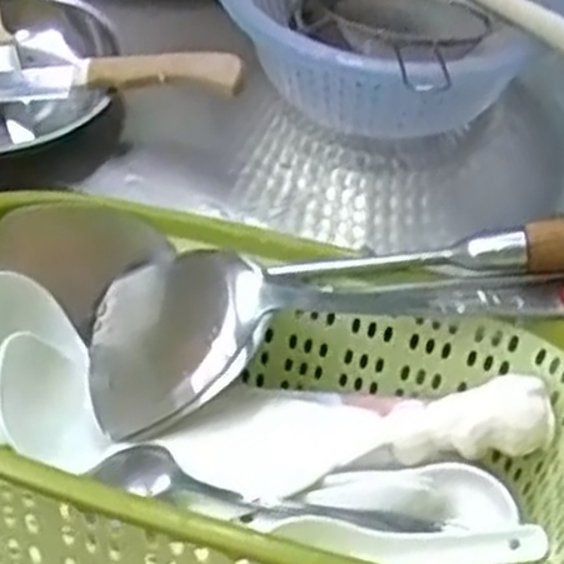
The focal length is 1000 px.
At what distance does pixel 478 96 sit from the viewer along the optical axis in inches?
23.54

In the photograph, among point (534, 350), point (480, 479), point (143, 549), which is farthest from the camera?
point (534, 350)

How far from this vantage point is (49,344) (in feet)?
1.594

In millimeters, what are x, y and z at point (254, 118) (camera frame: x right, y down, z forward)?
(-17, -101, 610)

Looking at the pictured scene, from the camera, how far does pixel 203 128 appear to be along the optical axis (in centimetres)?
60.7

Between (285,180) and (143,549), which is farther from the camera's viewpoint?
(285,180)

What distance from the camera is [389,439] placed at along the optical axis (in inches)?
18.23

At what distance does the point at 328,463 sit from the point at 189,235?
14.7 cm

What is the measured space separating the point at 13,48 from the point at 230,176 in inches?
6.44

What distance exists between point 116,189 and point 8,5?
16.7cm

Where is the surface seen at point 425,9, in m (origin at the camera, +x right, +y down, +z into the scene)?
(0.093, -0.176, 0.641)

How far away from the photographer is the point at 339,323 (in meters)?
0.519

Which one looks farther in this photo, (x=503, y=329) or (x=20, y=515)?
(x=503, y=329)

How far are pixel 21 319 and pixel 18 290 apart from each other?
14 millimetres

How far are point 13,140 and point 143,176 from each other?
0.270 feet

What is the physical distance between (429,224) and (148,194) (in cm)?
16.2

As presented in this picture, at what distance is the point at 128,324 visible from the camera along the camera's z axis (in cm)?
52.7

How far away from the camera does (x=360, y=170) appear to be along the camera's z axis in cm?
58.6

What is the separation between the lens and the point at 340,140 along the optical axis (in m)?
0.598

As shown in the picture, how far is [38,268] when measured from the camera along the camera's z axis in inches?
22.04

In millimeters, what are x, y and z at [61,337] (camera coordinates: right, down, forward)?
(-110, 28, 498)

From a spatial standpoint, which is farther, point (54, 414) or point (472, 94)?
point (472, 94)

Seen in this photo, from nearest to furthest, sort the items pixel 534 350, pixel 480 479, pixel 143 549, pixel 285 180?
pixel 143 549
pixel 480 479
pixel 534 350
pixel 285 180
